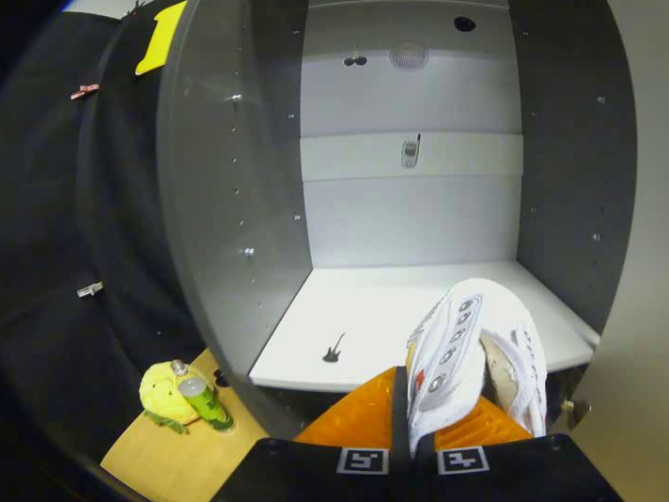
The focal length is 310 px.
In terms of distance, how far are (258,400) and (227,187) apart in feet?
0.736

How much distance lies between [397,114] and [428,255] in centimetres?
26.5

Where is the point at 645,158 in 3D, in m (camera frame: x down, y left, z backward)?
(-0.078, -0.217, -0.126)

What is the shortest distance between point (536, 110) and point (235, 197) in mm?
410

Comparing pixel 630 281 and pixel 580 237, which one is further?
pixel 580 237

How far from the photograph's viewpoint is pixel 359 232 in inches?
19.44

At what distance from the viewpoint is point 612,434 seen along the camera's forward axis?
0.143m

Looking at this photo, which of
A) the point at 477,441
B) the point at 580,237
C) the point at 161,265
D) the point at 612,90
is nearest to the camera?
the point at 477,441

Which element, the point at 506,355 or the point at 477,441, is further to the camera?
the point at 506,355

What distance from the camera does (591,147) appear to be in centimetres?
21.8

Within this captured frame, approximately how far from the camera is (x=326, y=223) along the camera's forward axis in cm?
49.6

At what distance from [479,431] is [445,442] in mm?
12

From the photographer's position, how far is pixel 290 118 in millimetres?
401

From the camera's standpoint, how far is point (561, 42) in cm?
20.7

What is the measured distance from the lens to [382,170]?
451mm

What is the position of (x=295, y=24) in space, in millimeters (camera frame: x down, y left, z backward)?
(-381, 91, -344)

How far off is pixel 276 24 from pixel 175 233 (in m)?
0.323

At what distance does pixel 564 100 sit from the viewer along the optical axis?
0.807 ft

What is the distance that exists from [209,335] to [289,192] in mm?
260

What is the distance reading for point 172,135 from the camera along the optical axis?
17.4cm

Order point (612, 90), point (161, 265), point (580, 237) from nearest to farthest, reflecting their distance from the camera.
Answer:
point (612, 90) < point (580, 237) < point (161, 265)

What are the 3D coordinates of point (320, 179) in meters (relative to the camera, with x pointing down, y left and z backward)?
(-0.127, 0.025, -0.472)

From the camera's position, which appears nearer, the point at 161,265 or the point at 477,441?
the point at 477,441
